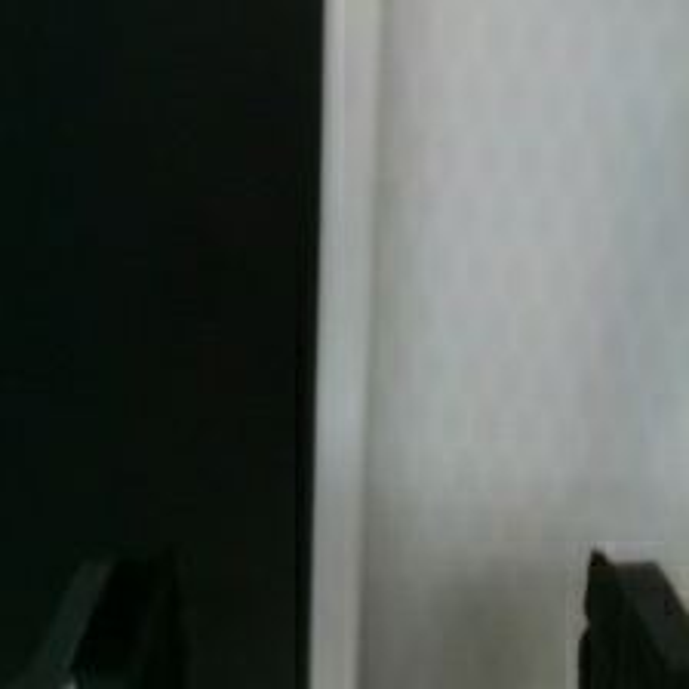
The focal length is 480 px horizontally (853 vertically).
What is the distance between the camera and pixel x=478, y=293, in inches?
3.7
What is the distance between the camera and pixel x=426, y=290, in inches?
3.8
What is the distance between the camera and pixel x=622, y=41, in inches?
3.3
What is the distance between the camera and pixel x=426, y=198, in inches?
3.6
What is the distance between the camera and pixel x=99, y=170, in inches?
3.9
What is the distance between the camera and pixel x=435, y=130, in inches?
3.6
